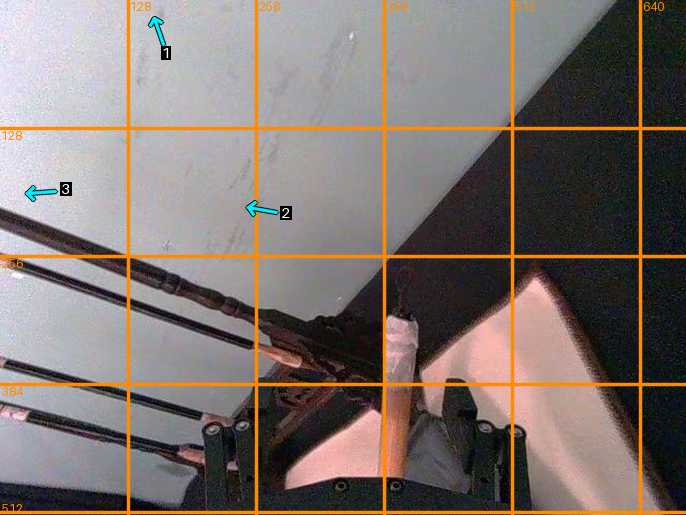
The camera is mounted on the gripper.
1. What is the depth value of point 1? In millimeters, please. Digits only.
309
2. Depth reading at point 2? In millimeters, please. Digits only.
426
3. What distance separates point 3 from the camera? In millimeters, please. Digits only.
409
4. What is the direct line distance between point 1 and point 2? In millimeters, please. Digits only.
178
